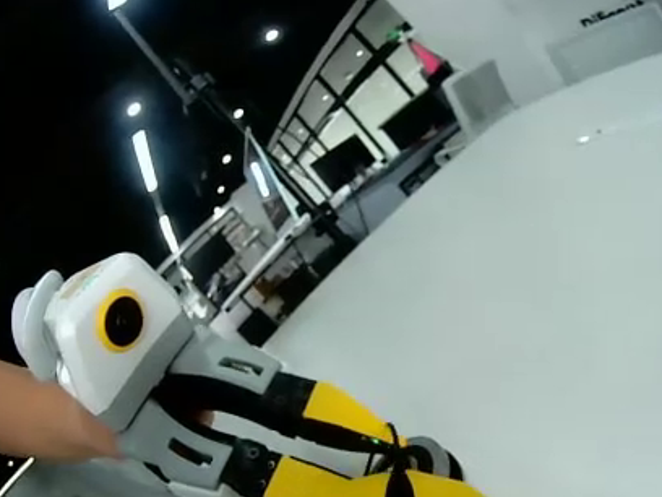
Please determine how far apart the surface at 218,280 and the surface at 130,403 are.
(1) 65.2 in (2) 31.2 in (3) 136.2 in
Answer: (3)
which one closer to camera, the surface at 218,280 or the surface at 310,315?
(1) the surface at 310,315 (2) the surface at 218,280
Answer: (1)
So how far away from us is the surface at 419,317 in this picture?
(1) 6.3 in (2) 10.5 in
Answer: (2)
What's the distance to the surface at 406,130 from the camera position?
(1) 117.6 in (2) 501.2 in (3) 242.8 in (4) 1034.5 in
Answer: (1)
